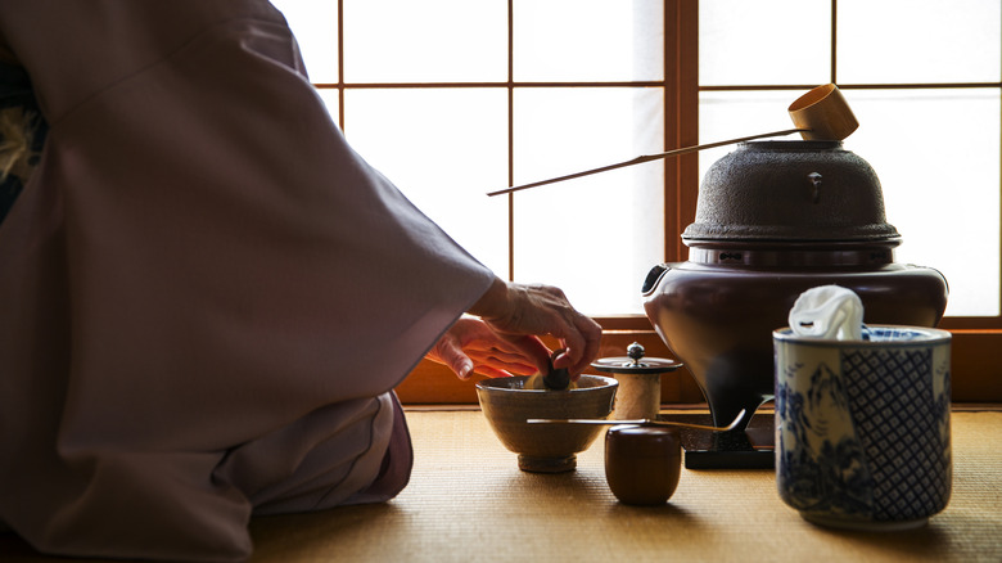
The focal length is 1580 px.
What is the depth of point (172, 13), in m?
1.235
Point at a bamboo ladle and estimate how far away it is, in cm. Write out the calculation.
Location: (803, 115)
Edge pixels: (487, 194), (849, 109)
Apparent size = √((849 - 487)² + (194 - 109)²) = 372 px
True size ≈ 35.0 cm
Distance = focal length × true size / apparent size = 1580 × 35.0 / 372 = 148.7 cm
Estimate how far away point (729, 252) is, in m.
1.452
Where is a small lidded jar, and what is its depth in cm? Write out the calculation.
Location: (636, 382)
Edge pixels: (632, 343), (641, 418)
Apparent size = √((641 - 632)² + (418 - 343)²) = 76 px
True size ≈ 7.4 cm
Distance = focal length × true size / apparent size = 1580 × 7.4 / 76 = 153.8 cm
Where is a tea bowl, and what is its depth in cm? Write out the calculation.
Location: (546, 405)
Edge pixels: (484, 417), (608, 415)
Apparent size = √((608 - 484)² + (417 - 415)²) = 124 px
True size ≈ 10.8 cm
Distance = focal length × true size / apparent size = 1580 × 10.8 / 124 = 137.6 cm
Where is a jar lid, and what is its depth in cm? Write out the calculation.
Location: (635, 363)
Edge pixels: (592, 363), (682, 364)
Apparent size = √((682 - 592)² + (364 - 363)²) = 90 px
True size ≈ 8.9 cm
Distance = focal length × true size / apparent size = 1580 × 8.9 / 90 = 156.2 cm
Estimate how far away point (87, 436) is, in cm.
116.1
